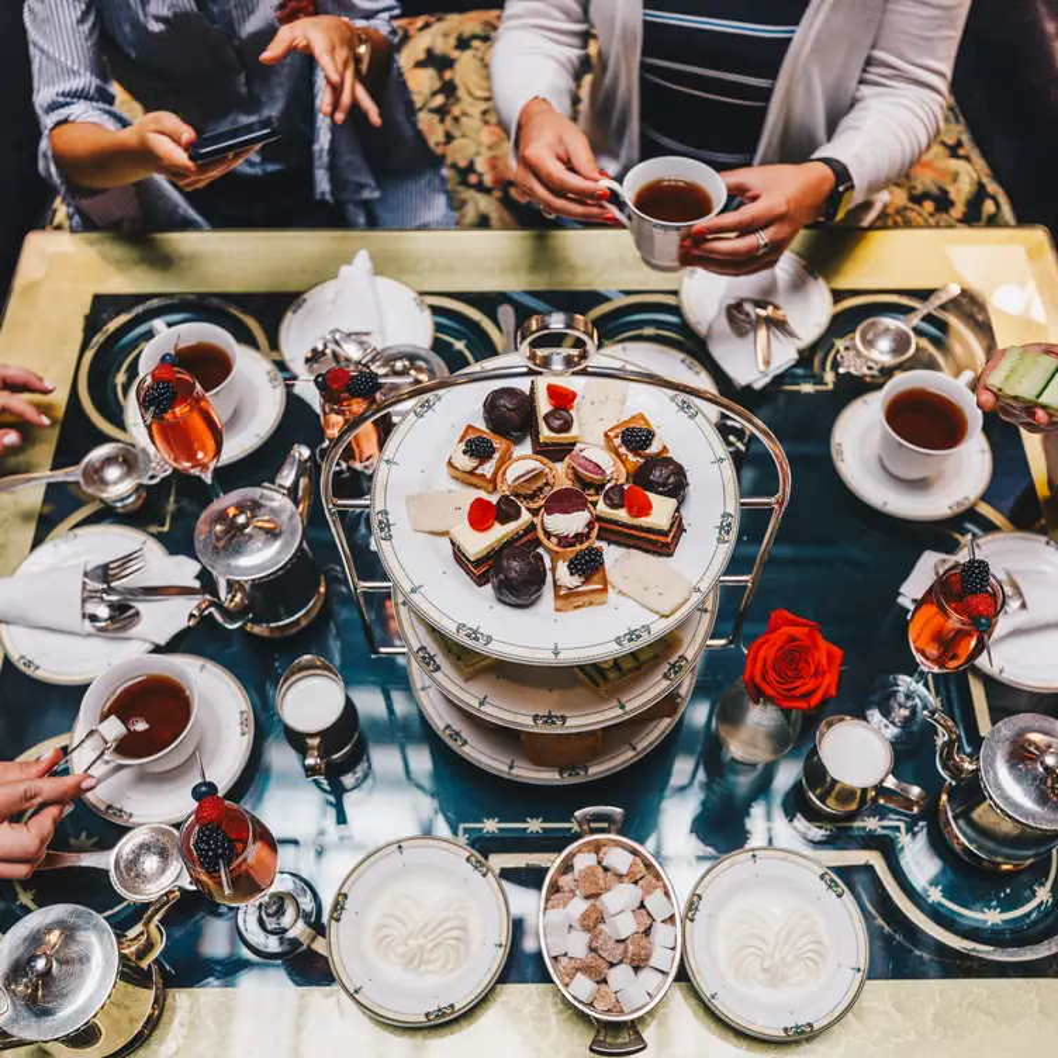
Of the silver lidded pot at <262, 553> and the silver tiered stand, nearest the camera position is the silver tiered stand.
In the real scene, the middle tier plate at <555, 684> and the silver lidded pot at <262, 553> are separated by 29.4 centimeters, point to point.
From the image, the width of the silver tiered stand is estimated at 32.2 centimeters.
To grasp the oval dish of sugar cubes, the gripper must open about 10.6 centimeters.
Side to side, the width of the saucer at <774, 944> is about 15.5 centimeters.
